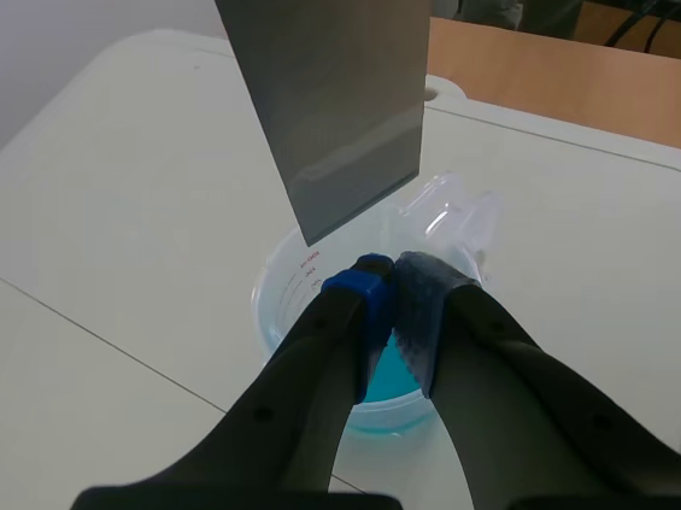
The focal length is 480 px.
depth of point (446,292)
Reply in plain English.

The camera is 10.5 centimetres from point (446,292).

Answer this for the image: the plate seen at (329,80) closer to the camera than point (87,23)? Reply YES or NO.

YES

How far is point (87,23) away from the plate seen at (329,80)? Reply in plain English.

It's about 59.2 centimetres.

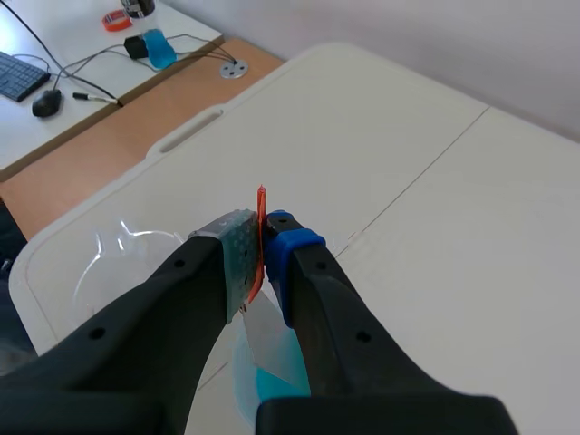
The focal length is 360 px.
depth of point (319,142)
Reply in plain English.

The camera is 43.6 centimetres from point (319,142).

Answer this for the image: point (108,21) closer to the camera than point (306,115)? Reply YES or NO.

NO

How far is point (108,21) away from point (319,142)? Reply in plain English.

It's about 103.1 centimetres.

